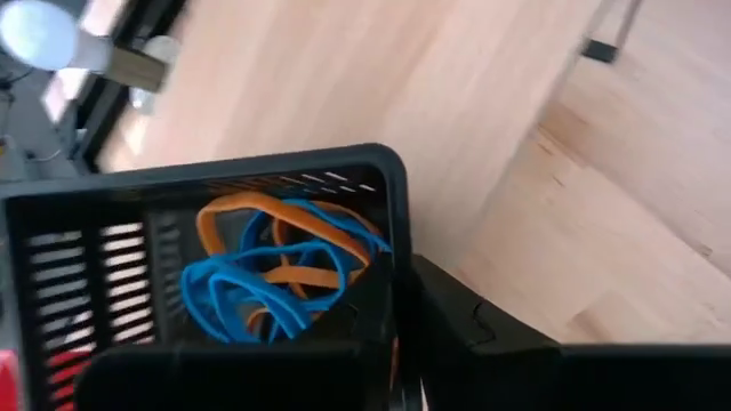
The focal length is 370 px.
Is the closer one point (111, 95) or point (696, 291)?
point (696, 291)

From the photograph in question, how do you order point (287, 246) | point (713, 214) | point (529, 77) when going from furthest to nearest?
point (713, 214)
point (287, 246)
point (529, 77)

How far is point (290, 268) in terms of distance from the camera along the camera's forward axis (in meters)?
0.151

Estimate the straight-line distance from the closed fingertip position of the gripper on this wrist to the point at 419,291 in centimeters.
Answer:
2.5

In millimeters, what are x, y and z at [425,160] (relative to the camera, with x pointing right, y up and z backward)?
(23, 19, -147)

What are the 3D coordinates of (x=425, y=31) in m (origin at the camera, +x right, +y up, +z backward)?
(0.023, 0.072, -0.149)

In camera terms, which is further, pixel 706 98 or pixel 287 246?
pixel 706 98

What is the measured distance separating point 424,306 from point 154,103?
45.9 centimetres

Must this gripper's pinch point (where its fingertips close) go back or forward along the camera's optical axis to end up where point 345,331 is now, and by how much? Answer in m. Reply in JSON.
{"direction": "back", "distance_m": 0.047}

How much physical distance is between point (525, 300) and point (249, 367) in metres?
0.262

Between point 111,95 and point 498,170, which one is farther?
point 111,95

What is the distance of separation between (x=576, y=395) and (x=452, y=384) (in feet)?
0.111

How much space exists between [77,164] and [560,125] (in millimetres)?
585

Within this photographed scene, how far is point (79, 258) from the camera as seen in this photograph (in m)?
0.165

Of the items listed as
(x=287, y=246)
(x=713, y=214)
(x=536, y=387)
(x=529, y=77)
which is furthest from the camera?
(x=713, y=214)

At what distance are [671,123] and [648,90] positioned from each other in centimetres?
2.5

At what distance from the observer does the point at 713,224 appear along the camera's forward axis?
0.709 feet

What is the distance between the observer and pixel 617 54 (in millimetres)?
241

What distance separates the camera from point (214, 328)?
165 millimetres

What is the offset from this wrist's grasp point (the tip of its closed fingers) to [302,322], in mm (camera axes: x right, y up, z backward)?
(-35, -24, -31)

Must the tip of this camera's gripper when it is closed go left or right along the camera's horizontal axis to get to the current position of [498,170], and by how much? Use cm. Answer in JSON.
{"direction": "right", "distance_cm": 3.7}

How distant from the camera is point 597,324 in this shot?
0.240 meters

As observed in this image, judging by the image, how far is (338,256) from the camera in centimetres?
14.3

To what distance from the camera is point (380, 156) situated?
0.296ft

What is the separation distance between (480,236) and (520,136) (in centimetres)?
15.6

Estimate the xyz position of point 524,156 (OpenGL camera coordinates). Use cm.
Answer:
(11.2, 3.7, -26.5)

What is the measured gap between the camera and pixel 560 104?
0.840 feet
